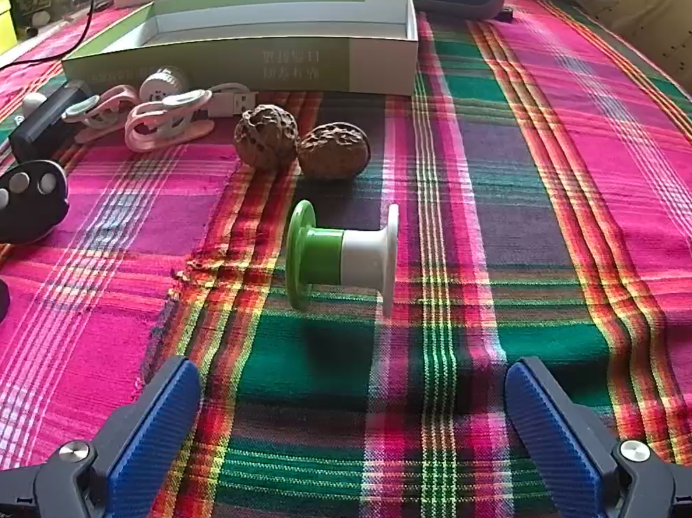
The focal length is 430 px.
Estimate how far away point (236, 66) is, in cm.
23.1
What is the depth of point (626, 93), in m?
0.269
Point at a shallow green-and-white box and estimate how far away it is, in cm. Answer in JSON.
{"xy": [248, 59], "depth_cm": 22.7}
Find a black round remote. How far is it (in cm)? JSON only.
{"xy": [26, 201], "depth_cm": 15.1}
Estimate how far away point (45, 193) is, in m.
0.157
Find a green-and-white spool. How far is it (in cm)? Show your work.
Pixel: (342, 255)
Edge pixels: (284, 254), (396, 259)
Size in pixels = sqrt((396 - 284)**2 + (259 - 254)**2) = 112 px
Actual size ~ 3.1 cm
Distance from the camera = focal length * actual size / size in pixels = 430 * 3.1 / 112 = 11.9 cm
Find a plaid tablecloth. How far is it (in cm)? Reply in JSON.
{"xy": [597, 234], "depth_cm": 16.0}
